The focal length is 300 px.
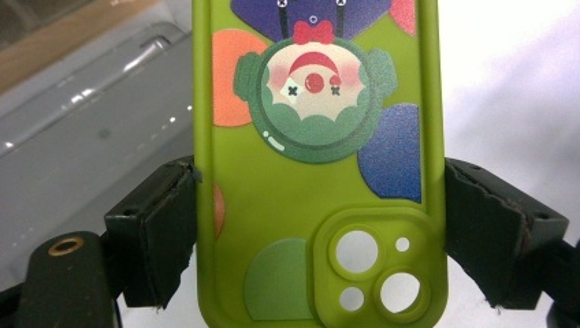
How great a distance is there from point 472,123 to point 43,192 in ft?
1.040

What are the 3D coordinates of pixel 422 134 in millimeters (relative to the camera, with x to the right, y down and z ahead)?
(37, -8, 83)

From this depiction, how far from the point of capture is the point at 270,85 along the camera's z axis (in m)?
0.083

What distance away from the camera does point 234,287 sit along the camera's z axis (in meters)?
0.083

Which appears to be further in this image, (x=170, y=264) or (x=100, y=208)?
(x=100, y=208)

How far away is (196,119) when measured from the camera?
0.274 feet

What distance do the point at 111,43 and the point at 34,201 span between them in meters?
0.158

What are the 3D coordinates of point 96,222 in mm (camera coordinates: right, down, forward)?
(-131, 39, 200)

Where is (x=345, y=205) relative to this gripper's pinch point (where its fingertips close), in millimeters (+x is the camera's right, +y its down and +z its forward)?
(6, 4, -31)

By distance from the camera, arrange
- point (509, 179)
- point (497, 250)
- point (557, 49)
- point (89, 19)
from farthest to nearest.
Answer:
point (89, 19) > point (557, 49) > point (509, 179) > point (497, 250)

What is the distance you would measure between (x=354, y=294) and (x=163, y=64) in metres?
0.255

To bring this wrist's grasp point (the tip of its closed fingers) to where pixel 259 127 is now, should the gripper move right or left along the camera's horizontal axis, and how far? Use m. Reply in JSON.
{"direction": "left", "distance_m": 0.018}

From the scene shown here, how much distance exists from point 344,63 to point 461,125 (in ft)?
0.576

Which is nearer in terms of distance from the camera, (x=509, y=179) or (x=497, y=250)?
(x=497, y=250)

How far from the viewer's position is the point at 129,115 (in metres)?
0.239

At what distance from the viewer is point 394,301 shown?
168 millimetres

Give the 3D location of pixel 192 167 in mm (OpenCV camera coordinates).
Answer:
(-28, 1, 84)

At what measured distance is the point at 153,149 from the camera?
22.3cm

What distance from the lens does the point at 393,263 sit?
8.2cm

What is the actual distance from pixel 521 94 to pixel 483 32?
0.233 ft

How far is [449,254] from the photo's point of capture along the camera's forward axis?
0.082m

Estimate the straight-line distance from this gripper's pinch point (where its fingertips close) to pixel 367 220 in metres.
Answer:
0.035

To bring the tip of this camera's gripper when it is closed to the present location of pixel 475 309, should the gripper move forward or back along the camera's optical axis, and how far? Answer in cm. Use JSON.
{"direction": "forward", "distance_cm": 5.1}

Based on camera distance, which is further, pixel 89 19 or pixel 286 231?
pixel 89 19

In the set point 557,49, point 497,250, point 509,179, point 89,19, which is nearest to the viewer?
point 497,250

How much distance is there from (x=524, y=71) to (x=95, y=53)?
14.66 inches

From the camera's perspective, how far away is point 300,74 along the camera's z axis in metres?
0.083
